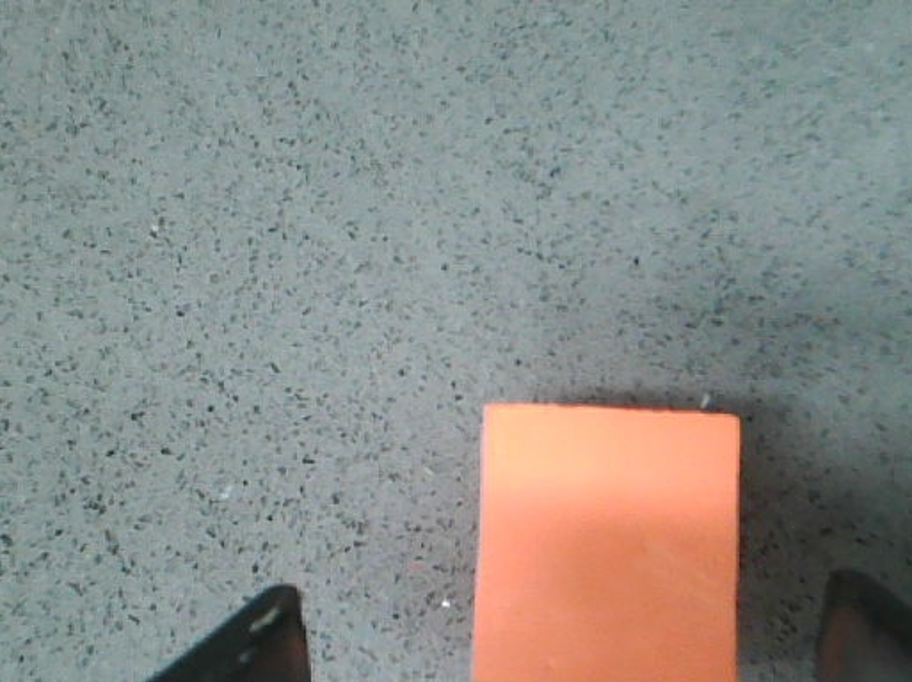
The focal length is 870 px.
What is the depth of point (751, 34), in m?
0.294
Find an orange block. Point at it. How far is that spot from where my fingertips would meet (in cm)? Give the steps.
Where the fingertips would meet: at (583, 645), depth ≈ 11.7 cm
Orange block: at (608, 505), depth ≈ 19.7 cm
Forward = object depth - fingertip depth = 19.7 - 11.7 = 8.0 cm
Right of the fingertips ≈ 0.8 cm
Down from the fingertips ≈ -0.9 cm
Total distance = √(forward² + right² + down²) = √(8.0² + 0.8² + (-0.9)²) = 8.1 cm
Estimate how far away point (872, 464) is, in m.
0.261
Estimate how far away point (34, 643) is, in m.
0.246
